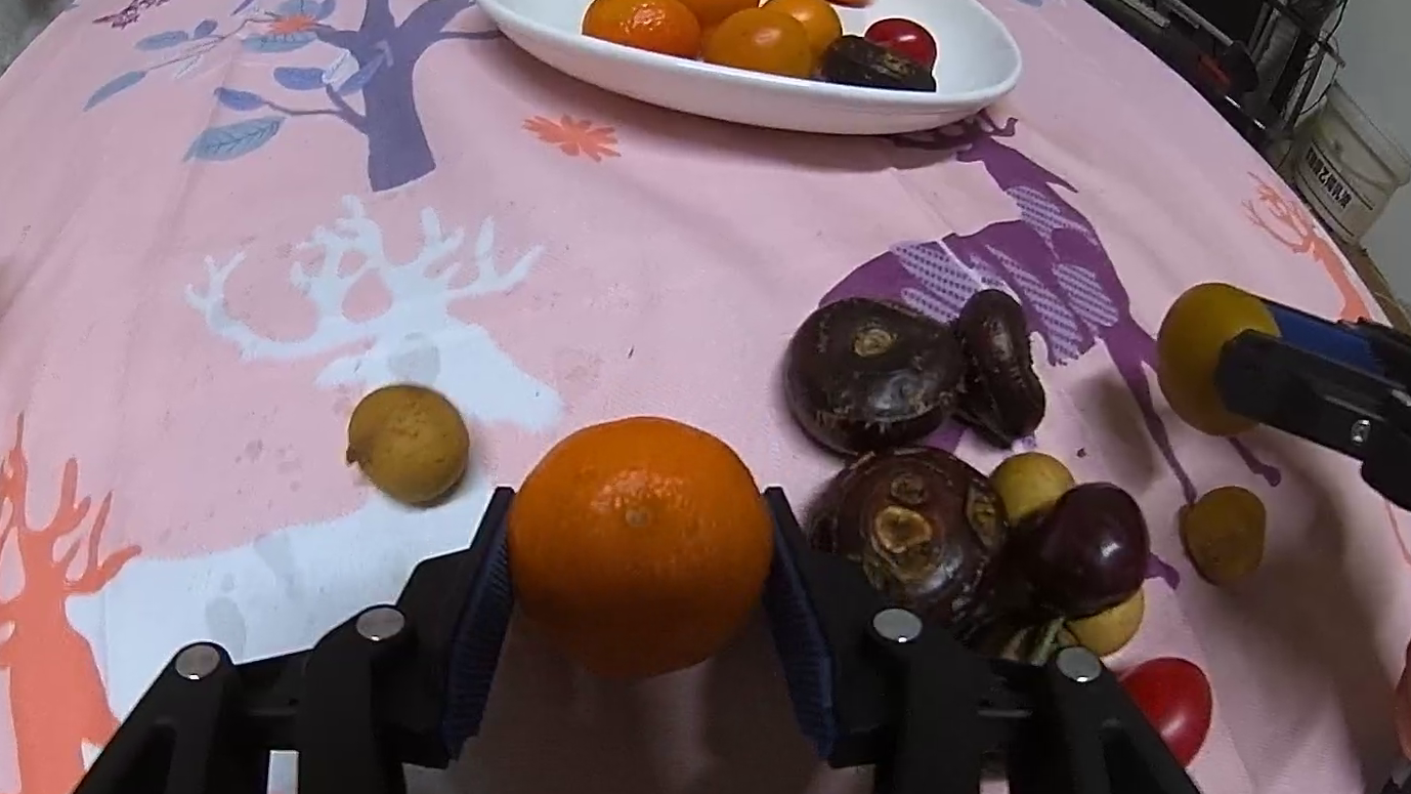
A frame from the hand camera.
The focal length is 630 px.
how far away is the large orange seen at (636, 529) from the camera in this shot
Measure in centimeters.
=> 9.1
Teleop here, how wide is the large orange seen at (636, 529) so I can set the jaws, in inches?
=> 1.7
